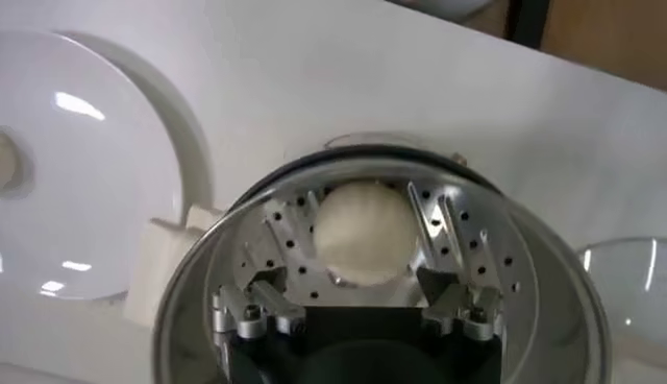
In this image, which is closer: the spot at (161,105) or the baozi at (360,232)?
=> the baozi at (360,232)
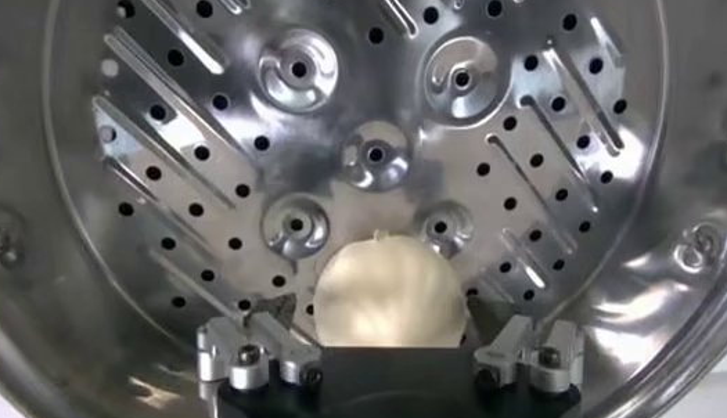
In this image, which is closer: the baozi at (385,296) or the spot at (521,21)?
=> the spot at (521,21)
